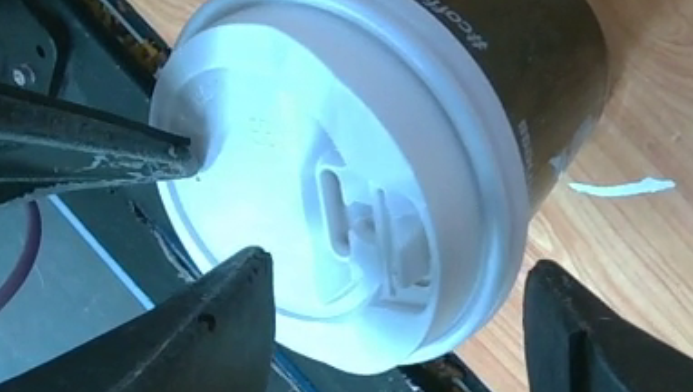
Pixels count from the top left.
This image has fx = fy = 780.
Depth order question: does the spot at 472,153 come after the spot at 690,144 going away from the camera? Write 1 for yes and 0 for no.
0
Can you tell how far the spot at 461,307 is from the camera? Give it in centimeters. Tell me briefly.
Close to 14.6 centimetres.
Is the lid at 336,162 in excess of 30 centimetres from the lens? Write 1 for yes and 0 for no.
0
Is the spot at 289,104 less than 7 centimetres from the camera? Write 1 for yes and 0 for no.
0
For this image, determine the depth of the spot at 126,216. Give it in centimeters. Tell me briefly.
Roughly 41.5 centimetres.
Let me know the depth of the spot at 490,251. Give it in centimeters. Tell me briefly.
Approximately 14.2 centimetres.
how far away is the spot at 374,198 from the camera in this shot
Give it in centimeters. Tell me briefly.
Close to 14.3 centimetres.
